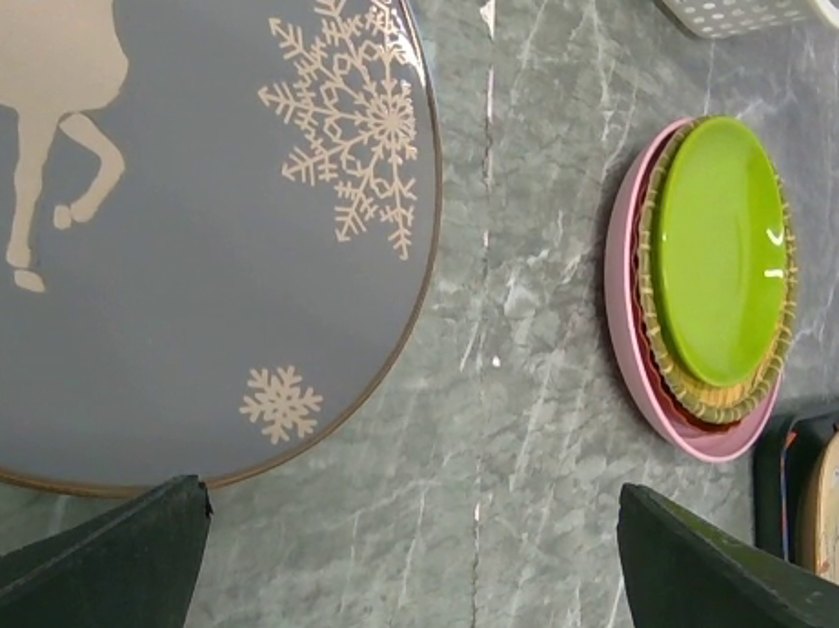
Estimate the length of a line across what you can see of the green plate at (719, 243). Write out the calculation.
Actual size ≈ 14.9 cm
Edges: (719, 117), (719, 384)
Apparent size = 384 - 117 = 267 px
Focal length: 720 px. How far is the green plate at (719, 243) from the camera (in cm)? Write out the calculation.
Distance from the camera = focal length × actual size / apparent size = 720 × 14.9 / 267 = 40.2 cm
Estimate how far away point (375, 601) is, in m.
0.279
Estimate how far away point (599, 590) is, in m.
0.381
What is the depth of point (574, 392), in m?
0.367
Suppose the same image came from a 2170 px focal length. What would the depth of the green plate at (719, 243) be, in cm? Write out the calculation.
Distance from the camera = focal length × actual size / apparent size = 2170 × 14.9 / 267 = 121.1 cm
